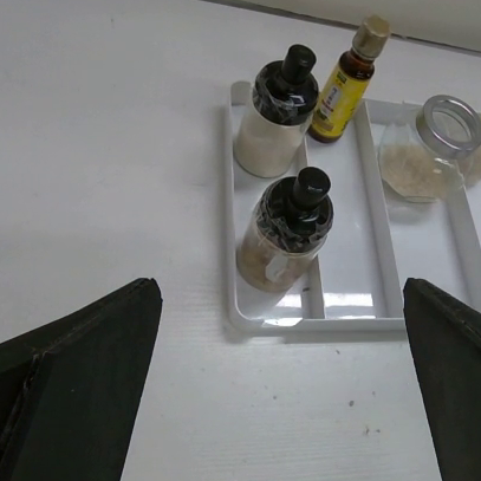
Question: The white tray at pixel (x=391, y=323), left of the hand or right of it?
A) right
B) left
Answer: A) right

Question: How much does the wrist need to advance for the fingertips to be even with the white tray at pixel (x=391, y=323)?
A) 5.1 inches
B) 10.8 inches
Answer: A) 5.1 inches

